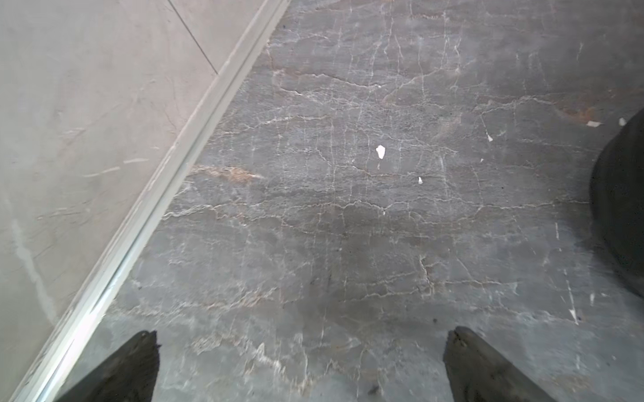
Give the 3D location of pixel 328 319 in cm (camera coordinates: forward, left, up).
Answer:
(19.0, -0.4, -6.9)

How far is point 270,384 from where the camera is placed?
183 mm

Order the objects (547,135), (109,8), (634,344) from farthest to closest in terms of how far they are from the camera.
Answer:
(109,8) > (547,135) > (634,344)

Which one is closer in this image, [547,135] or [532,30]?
[547,135]

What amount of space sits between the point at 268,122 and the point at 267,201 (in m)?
0.071

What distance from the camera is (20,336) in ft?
0.786

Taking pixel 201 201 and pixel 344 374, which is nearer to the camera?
pixel 344 374

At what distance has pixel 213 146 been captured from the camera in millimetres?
262

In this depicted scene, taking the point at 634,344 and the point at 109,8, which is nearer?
the point at 634,344

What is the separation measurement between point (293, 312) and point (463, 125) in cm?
17.0

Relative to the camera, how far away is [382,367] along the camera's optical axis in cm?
17.5

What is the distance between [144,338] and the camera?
0.088 meters

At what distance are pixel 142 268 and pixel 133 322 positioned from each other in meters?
0.038

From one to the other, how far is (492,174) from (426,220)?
0.052 metres

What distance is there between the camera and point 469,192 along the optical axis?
201 millimetres

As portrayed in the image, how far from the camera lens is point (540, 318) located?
0.170 meters

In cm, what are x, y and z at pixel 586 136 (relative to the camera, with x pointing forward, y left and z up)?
(20.0, -16.6, 3.9)

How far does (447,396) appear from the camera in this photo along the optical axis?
0.165m

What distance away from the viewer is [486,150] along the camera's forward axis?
0.687 ft

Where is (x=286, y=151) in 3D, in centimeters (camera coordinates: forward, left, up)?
(24.3, 3.0, 3.9)

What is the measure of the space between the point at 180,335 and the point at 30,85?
0.677ft

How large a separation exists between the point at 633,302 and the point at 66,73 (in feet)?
1.292

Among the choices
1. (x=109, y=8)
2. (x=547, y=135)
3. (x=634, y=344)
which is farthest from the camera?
(x=109, y=8)
